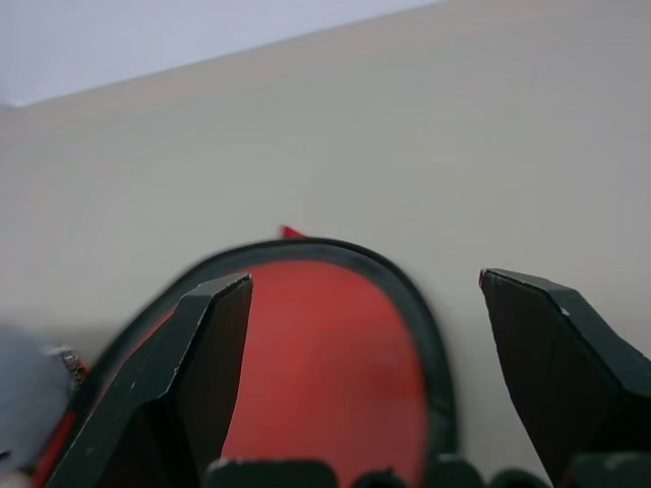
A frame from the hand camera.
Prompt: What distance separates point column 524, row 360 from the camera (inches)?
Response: about 3.2 inches

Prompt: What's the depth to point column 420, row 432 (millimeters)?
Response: about 140 millimeters

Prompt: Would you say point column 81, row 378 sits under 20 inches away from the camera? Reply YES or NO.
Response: YES

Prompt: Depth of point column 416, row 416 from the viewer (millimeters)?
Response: about 145 millimeters

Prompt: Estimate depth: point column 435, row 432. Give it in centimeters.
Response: about 13.9 centimeters

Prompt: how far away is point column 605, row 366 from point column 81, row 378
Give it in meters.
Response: about 0.232 meters

